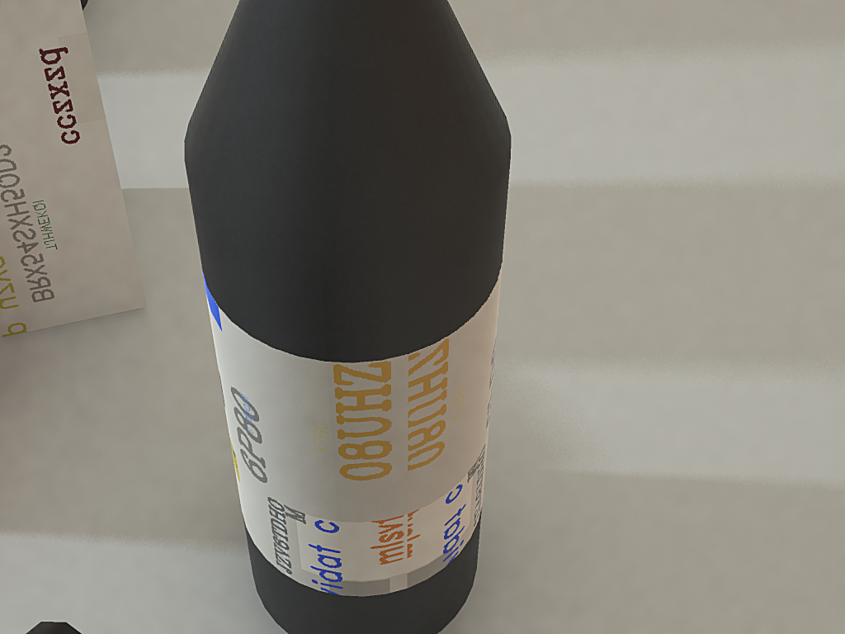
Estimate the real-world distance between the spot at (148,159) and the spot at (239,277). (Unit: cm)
29.1 centimetres

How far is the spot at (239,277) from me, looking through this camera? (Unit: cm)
30.5 centimetres

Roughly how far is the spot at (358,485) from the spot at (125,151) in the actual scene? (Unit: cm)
28.1 centimetres

